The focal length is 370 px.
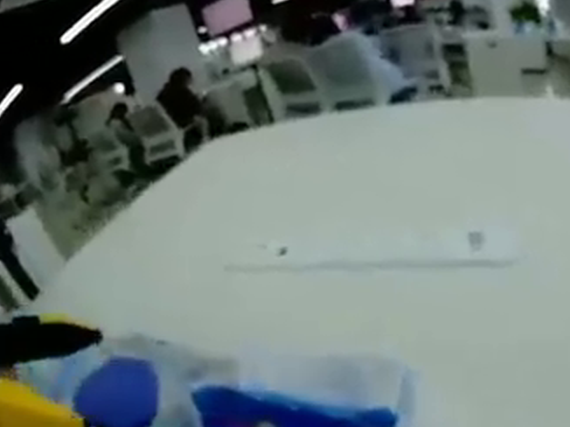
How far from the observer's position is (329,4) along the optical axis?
9.242ft

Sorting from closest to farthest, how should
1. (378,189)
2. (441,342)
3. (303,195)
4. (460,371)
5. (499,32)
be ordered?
(460,371) → (441,342) → (378,189) → (303,195) → (499,32)

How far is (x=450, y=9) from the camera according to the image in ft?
14.457

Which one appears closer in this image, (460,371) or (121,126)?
(460,371)

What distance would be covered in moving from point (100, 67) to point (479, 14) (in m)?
5.347

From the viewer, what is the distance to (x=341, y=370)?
0.189 meters

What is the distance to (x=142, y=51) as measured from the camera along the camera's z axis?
4.642 meters

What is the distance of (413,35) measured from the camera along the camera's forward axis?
99.20 inches

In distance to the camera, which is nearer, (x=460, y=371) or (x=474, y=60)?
(x=460, y=371)

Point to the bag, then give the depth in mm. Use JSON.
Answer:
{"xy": [119, 392], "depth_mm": 271}

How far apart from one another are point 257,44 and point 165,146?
4.089ft

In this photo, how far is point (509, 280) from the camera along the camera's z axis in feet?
0.837

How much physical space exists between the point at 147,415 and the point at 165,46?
17.726 feet

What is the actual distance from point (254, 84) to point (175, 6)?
255.1 centimetres

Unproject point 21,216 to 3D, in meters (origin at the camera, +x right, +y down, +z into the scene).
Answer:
(-1.444, -0.067, 1.662)

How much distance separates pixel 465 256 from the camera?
299 mm

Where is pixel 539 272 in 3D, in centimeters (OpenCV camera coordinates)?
(20.8, 4.0, 25.1)

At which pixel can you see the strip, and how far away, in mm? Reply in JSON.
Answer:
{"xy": [373, 247], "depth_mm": 356}

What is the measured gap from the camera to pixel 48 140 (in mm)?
4446
